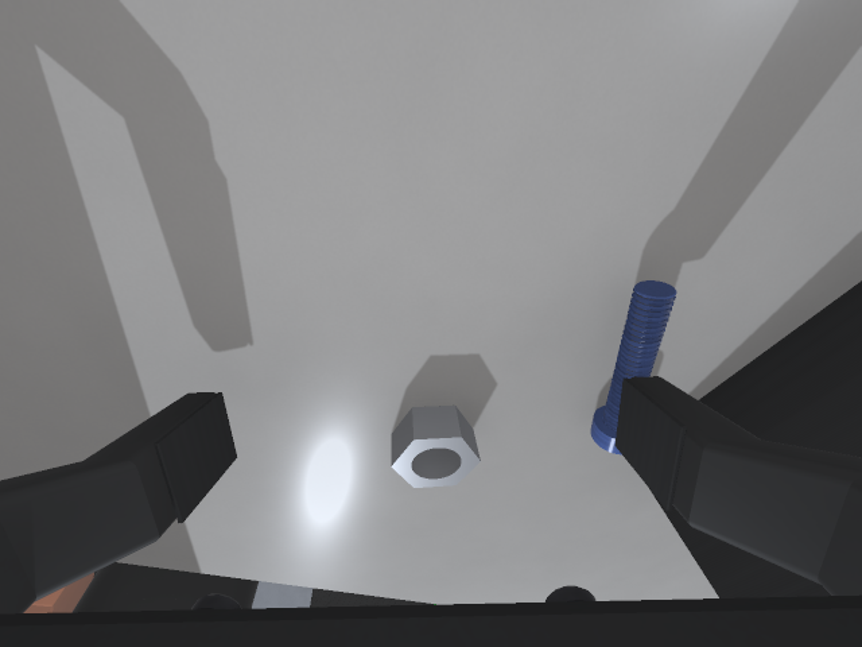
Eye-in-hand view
To center the gripper's aim on the bolt @ (635, 352), which vertical direction in the camera picture? up
gripper-frame offset to the nut @ (431, 434), in m? right: 0.003 meters, down: 0.012 meters, forward: 0.010 meters
Could you estimate how far the spot at pixel (461, 488) is from the fingertips of the gripper, in m? 0.070 meters
How far are the gripper fingertips from the spot at pixel (707, 228), in m? 0.091 meters
The spot at pixel (768, 384): left or right of the hand? right
how far forward along the tool axis is the bolt @ (635, 352) relative to the finger tips
Use m. 0.008 meters
How far do I need to slide sideways to line up with the bolt @ (635, 352), in m? right: 0.060 meters
I want to know how far the spot at pixel (768, 384) is from the camera. Use m. 0.114 meters
